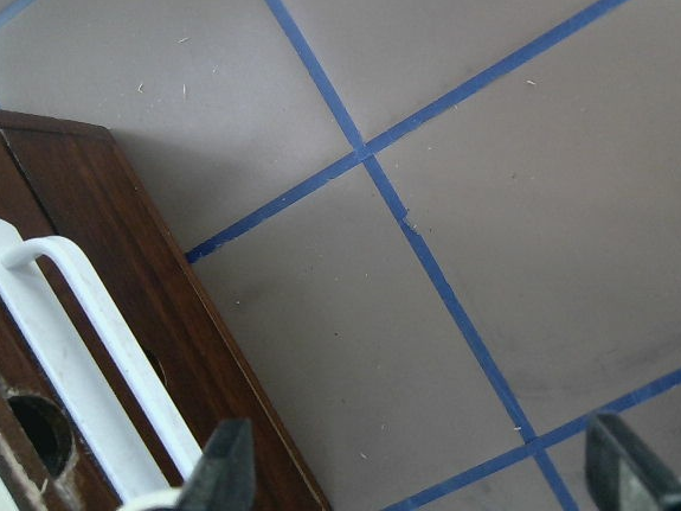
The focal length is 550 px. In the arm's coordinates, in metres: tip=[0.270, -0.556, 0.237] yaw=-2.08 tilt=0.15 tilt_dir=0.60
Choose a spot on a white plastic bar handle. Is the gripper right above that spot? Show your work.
White plastic bar handle: at (83, 389)
Spot straight below the gripper: (437, 295)
Offset right in the image ≈ -0.164 m
Offset up in the image ≈ -0.020 m
Image right, in the arm's axes = (cos(yaw), sin(yaw)) = (cos(-2.08), sin(-2.08)) = (-0.487, -0.873)
Image up, in the arm's axes = (-sin(yaw), cos(yaw)) = (0.873, -0.487)
Move = offset right × image right + offset up × image up = -0.164 × (-0.487, -0.873) + (-0.020) × (0.873, -0.487) = (0.062, 0.153) m
Target = tip + move = (0.270, -0.556) + (0.062, 0.153) = (0.332, -0.403) m
Length of the move = √(0.062² + 0.153²) = 0.165 m
Lined up (within 0.02 m)? 0.165 ≥ 0.02, so no
